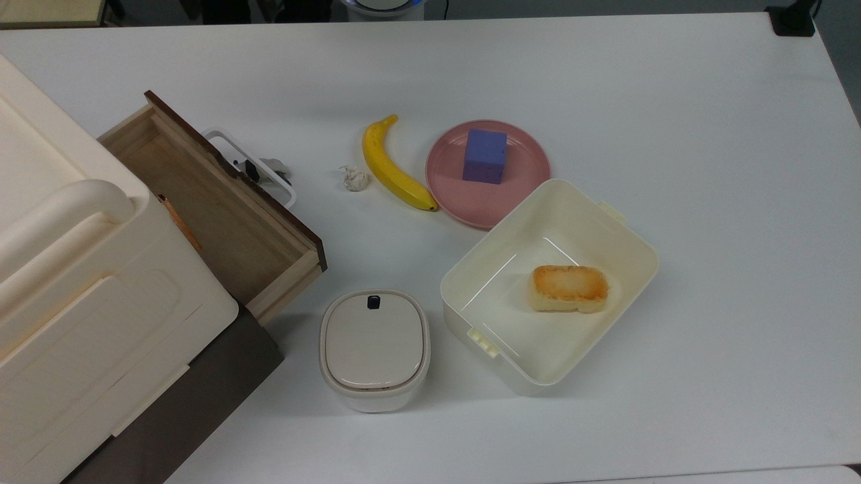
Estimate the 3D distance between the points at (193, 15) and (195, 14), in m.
0.004
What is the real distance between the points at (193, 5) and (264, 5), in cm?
9.3
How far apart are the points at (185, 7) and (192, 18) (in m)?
0.014
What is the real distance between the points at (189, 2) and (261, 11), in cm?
8.9
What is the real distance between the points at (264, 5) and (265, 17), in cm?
1.3
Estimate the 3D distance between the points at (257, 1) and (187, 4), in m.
0.090
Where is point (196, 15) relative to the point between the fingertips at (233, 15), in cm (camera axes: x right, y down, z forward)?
-4.2, -0.3, 0.7
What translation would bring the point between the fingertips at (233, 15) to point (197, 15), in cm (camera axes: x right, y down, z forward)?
-4.2, -0.4, 0.9
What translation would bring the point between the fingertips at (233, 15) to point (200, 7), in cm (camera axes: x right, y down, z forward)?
-4.0, -1.3, 1.2
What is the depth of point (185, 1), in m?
0.633
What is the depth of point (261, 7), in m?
0.609
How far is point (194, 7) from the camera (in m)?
0.646
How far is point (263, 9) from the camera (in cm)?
61.1
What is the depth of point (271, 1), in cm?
60.9
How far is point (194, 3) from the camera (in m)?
0.645
